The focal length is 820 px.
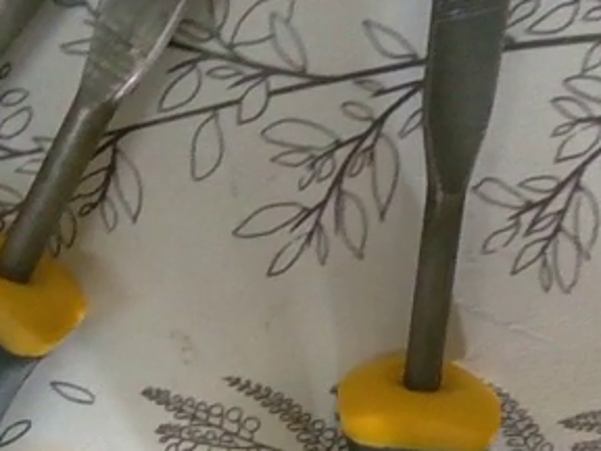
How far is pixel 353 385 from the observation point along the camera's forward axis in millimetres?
91

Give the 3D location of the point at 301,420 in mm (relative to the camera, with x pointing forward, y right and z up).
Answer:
(96, 0, -23)

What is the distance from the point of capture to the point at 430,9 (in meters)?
0.079

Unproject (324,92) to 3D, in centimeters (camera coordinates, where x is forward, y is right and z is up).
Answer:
(8.4, 0.3, 1.3)

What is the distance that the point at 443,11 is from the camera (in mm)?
77

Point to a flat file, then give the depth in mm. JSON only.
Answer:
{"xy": [451, 40], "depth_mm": 77}

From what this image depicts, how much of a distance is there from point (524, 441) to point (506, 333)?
0.014 metres

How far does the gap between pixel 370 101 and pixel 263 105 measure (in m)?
0.011

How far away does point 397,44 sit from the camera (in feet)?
0.265

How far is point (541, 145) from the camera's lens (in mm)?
81

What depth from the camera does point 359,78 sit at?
0.271 feet

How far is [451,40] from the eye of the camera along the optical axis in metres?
0.077

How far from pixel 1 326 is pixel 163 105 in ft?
0.090

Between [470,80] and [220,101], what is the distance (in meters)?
0.026

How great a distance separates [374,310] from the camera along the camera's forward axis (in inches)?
3.55
